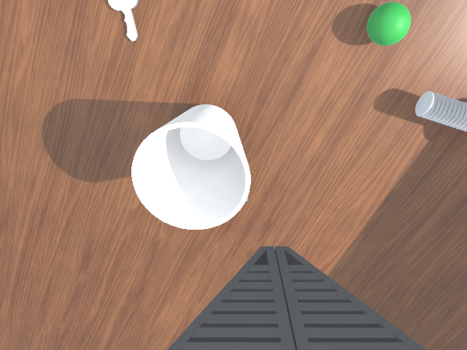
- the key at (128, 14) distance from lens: 25 centimeters
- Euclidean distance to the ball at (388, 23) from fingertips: 20 centimeters
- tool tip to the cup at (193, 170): 19 centimeters
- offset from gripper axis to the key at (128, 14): left 9 centimeters, then up 6 centimeters
